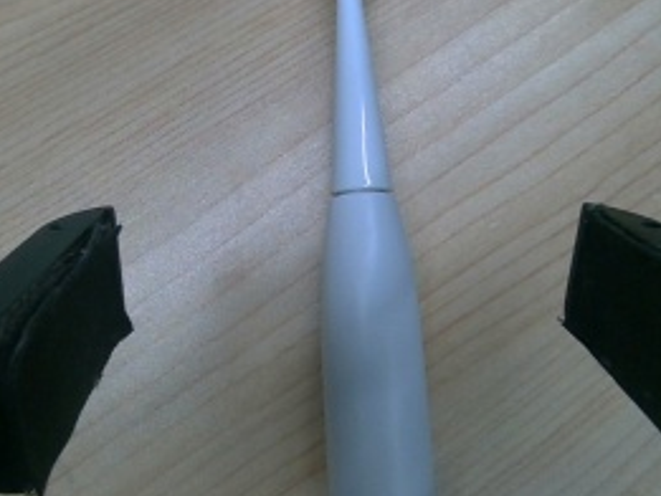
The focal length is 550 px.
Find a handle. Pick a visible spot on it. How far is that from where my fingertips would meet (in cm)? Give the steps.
Where the fingertips would meet: pixel (333, 239), depth ≈ 11.4 cm
Handle: pixel (373, 340), depth ≈ 13.0 cm
Forward = object depth - fingertip depth = 13.0 - 11.4 = 1.6 cm
Right of the fingertips ≈ 1.1 cm
Down from the fingertips ≈ 2.5 cm
Straight-line distance = √(forward² + right² + down²) = √(1.6² + 1.1² + 2.5²) = 3.2 cm
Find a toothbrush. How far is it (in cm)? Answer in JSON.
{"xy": [381, 474], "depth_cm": 12.5}
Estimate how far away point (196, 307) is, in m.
0.153
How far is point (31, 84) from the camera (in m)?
0.164
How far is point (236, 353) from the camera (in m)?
0.151
